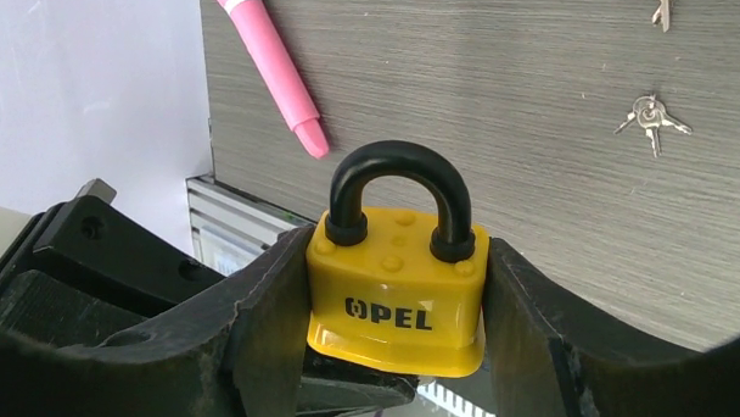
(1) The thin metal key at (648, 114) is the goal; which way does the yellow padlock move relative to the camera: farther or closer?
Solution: farther
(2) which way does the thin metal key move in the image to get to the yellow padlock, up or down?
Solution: down
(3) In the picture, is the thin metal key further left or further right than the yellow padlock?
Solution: right
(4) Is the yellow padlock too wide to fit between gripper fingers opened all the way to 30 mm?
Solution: yes
